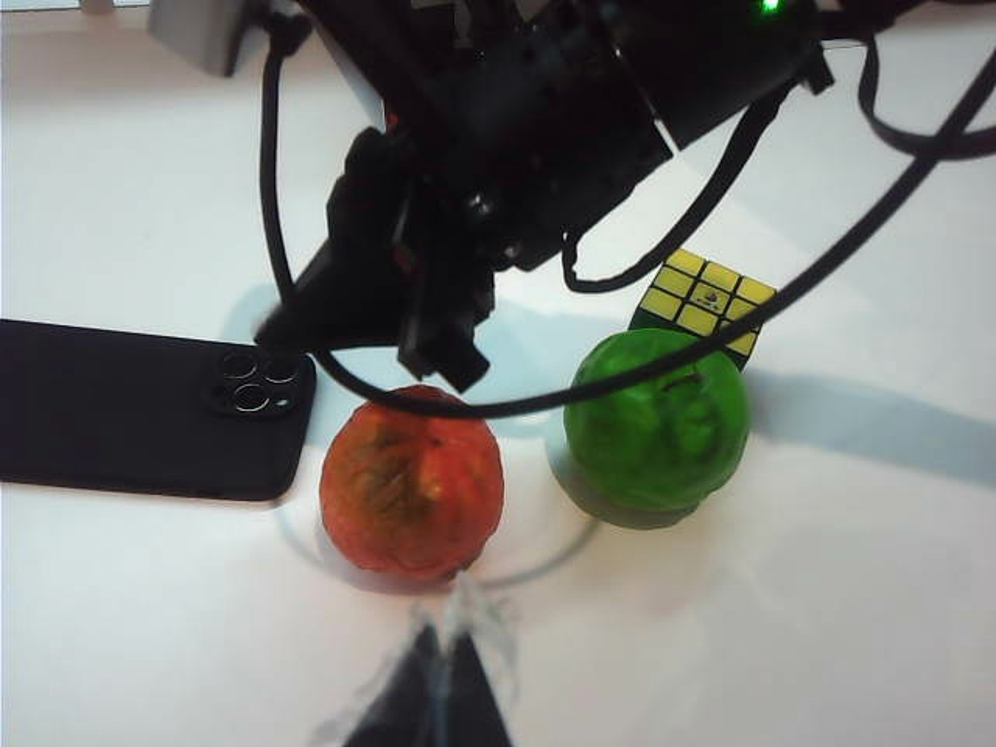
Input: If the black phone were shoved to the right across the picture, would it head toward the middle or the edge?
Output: the middle
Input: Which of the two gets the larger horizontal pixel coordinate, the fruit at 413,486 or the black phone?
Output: the fruit
